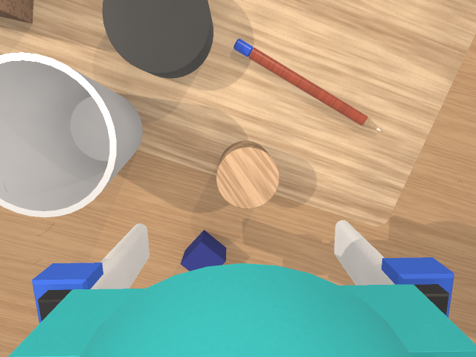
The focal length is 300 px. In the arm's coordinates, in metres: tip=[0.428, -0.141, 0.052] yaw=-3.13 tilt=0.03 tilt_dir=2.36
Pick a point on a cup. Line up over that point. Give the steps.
Cup: at (59, 136)
Where the gripper would land: (238, 200)
Error right in the picture ≈ -0.113 m
Error up in the picture ≈ 0.050 m
Picture right, in the arm's axes = (cos(yaw), sin(yaw)) = (cos(-3.13), sin(-3.13)) = (-1.000, -0.012)
Picture up, in the arm's axes = (-sin(yaw), cos(yaw)) = (0.012, -1.000)
Move = error right × picture right + error up × picture up = -0.113 × (-1.000, -0.012) + 0.050 × (0.012, -1.000) = (0.114, -0.049) m
Target = tip + move = (0.428, -0.141) + (0.114, -0.049) = (0.542, -0.190) m
Distance to move = √(0.114² + (-0.049)²) = 0.124 m
Lined up before moving (within 0.02 m)? 0.124 ≥ 0.02, so no
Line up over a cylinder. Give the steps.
Cylinder: at (247, 175)
Where the gripper would land: (238, 200)
Error right in the picture ≈ 0.004 m
Error up in the picture ≈ 0.028 m
Picture right, in the arm's axes = (cos(yaw), sin(yaw)) = (cos(-3.13), sin(-3.13)) = (-1.000, -0.012)
Picture up, in the arm's axes = (-sin(yaw), cos(yaw)) = (0.012, -1.000)
Move = error right × picture right + error up × picture up = 0.004 × (-1.000, -0.012) + 0.028 × (0.012, -1.000) = (-0.004, -0.028) m
Target = tip + move = (0.428, -0.141) + (-0.004, -0.028) = (0.424, -0.169) m
Distance to move = √((-0.004)² + (-0.028)²) = 0.028 m
Lined up before moving (within 0.02 m)? 0.028 ≥ 0.02, so no
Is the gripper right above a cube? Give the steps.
Cube: at (204, 253)
Where the gripper would land: (238, 200)
Error right in the picture ≈ -0.024 m
Error up in the picture ≈ -0.030 m
Picture right, in the arm's axes = (cos(yaw), sin(yaw)) = (cos(-3.13), sin(-3.13)) = (-1.000, -0.012)
Picture up, in the arm's axes = (-sin(yaw), cos(yaw)) = (0.012, -1.000)
Move = error right × picture right + error up × picture up = -0.024 × (-1.000, -0.012) + (-0.030) × (0.012, -1.000) = (0.024, 0.030) m
Target = tip + move = (0.428, -0.141) + (0.024, 0.030) = (0.452, -0.111) m
Distance to move = √(0.024² + 0.030²) = 0.038 m
Lined up (within 0.02 m)? 0.038 ≥ 0.02, so no
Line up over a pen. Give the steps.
Pen: at (303, 83)
Where the gripper would land: (238, 200)
Error right in the picture ≈ 0.043 m
Error up in the picture ≈ 0.081 m
Picture right, in the arm's axes = (cos(yaw), sin(yaw)) = (cos(-3.13), sin(-3.13)) = (-1.000, -0.012)
Picture up, in the arm's axes = (-sin(yaw), cos(yaw)) = (0.012, -1.000)
Move = error right × picture right + error up × picture up = 0.043 × (-1.000, -0.012) + 0.081 × (0.012, -1.000) = (-0.042, -0.082) m
Target = tip + move = (0.428, -0.141) + (-0.042, -0.082) = (0.386, -0.223) m
Distance to move = √((-0.042)² + (-0.082)²) = 0.092 m
Lined up before moving (within 0.02 m)? 0.092 ≥ 0.02, so no
